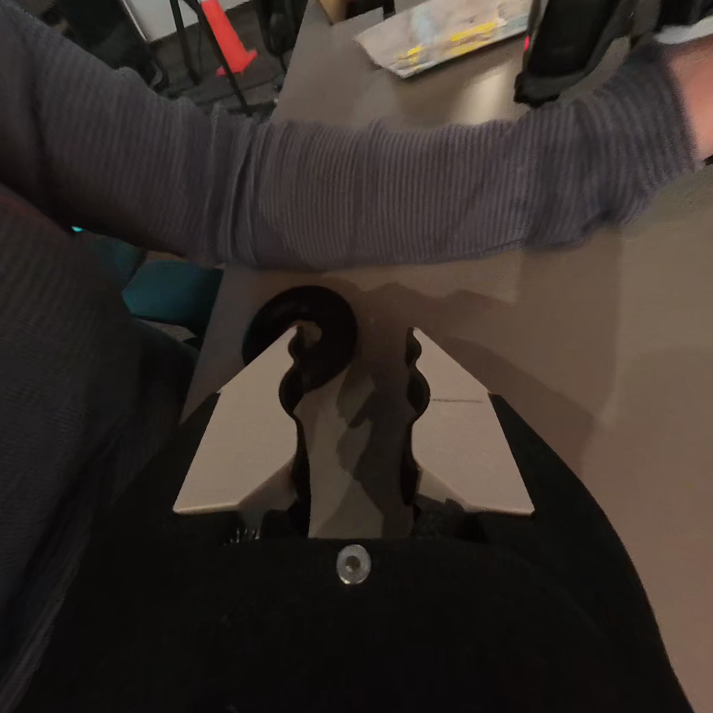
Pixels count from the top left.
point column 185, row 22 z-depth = 3.271 m
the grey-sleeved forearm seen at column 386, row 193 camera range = 0.178 m
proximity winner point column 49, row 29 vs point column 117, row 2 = point column 49, row 29
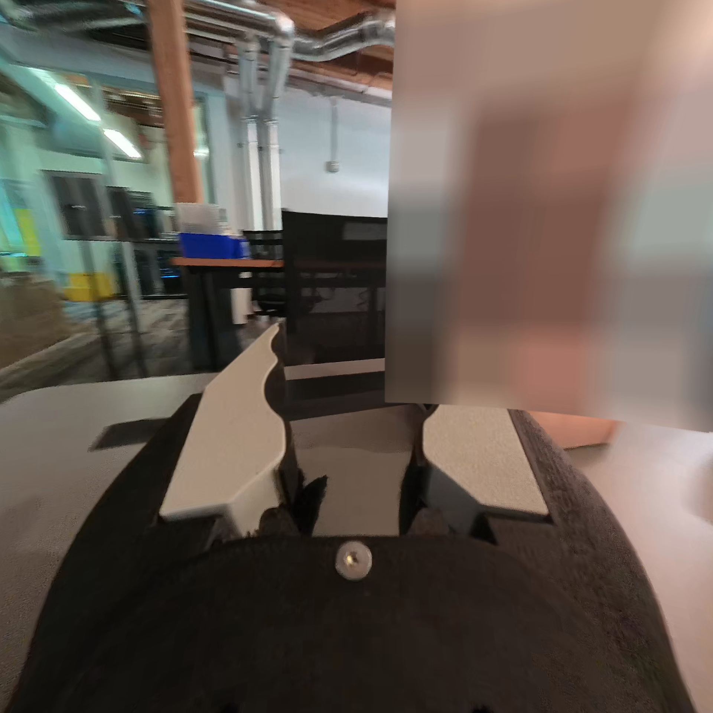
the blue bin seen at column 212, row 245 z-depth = 1.347 m
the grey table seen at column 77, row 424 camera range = 0.319 m
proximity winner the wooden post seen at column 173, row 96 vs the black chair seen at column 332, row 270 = the black chair
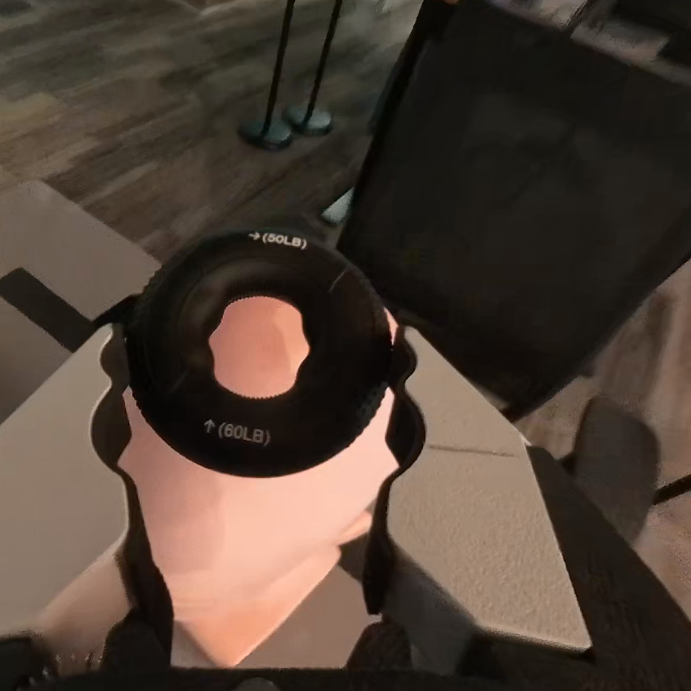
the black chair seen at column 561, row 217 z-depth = 0.800 m
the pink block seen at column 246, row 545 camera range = 0.228 m
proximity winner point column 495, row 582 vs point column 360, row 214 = point column 495, row 582
